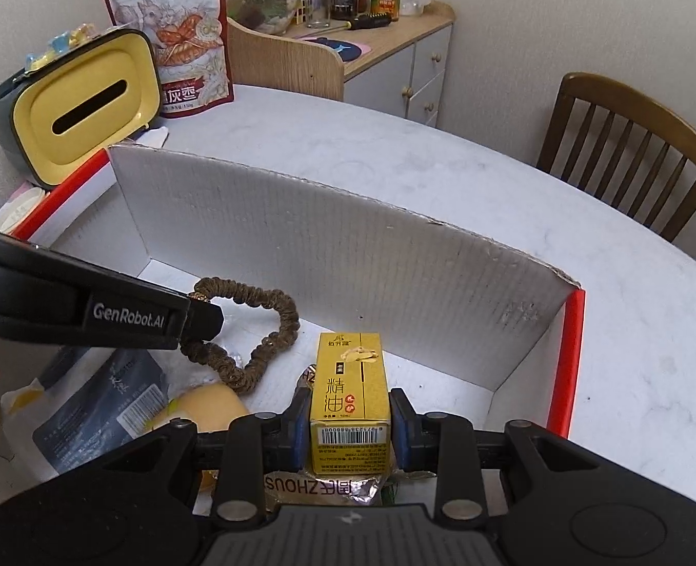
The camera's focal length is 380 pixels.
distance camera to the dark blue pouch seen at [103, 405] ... 16.3 centimetres
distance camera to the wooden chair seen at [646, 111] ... 60.2 centimetres
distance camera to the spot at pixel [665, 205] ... 71.6 centimetres
